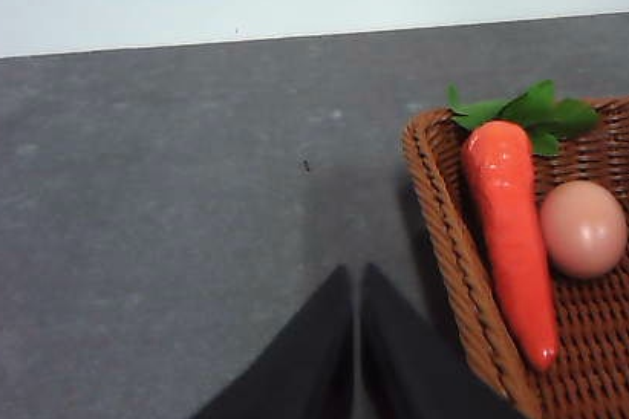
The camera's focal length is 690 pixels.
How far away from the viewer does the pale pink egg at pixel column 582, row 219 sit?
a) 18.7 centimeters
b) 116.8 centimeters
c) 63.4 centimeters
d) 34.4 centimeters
d
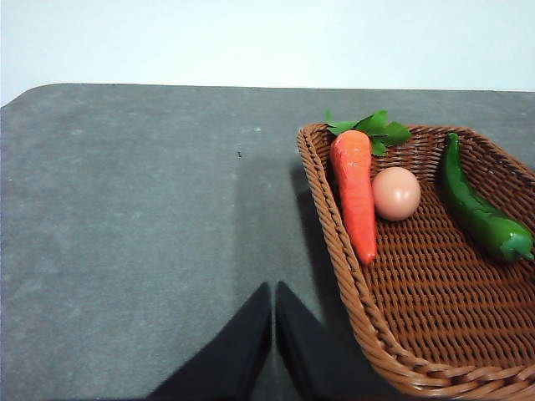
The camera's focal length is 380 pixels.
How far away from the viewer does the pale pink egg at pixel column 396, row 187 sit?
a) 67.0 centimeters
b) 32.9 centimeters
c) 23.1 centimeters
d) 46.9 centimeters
b
